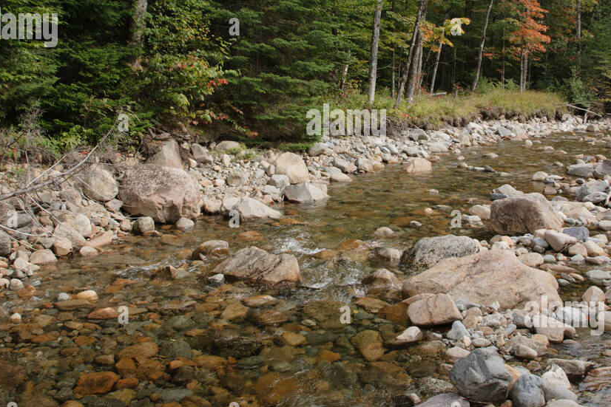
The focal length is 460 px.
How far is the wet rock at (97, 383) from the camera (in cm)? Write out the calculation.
Edge pixels: (75, 385), (117, 381)
Actual span ~ 34.4 cm
Span in pixels = sqrt((117 - 75)**2 + (385 - 381)**2) = 42 px
Distance from the camera = focal length * actual span / span in pixels = 460 * 34.4 / 42 = 376.8 cm
